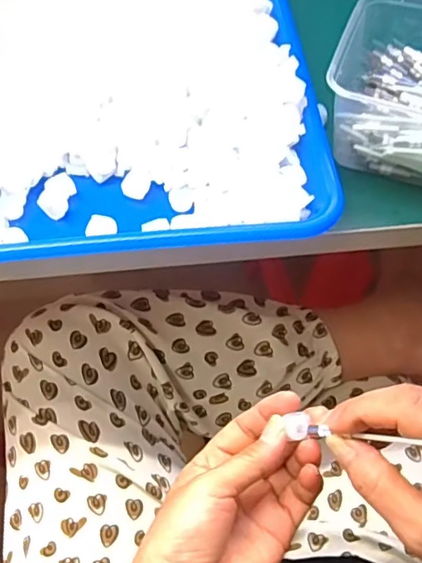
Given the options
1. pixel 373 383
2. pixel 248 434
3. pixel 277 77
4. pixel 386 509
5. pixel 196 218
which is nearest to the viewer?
pixel 386 509

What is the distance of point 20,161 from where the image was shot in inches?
14.66

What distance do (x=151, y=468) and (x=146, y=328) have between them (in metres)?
0.129

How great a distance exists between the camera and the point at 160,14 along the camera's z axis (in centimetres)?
45.2

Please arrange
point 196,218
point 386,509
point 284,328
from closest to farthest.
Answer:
point 386,509
point 196,218
point 284,328

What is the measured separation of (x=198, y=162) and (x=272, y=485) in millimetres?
217

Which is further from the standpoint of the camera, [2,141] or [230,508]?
[2,141]

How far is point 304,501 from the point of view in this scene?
30.2cm

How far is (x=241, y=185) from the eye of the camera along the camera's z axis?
0.368 m

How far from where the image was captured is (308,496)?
30.0 cm

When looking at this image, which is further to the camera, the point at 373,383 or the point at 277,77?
the point at 373,383

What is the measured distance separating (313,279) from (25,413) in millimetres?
593

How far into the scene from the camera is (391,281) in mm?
594

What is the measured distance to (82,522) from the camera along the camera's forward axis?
411 mm

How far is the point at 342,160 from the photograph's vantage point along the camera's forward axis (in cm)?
39.8

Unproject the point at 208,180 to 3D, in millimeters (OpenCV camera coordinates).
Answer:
(-2, -64, 368)

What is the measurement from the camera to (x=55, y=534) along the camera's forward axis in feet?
1.338

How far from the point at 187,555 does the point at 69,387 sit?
0.776 feet

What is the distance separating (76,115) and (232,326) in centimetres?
23.3

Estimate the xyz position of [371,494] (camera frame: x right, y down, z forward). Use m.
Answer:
(0.078, 0.104, 0.250)

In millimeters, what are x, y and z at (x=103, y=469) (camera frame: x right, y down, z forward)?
(-92, 161, 430)

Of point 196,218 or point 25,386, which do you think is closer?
point 196,218

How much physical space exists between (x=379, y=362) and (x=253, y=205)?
0.281 m
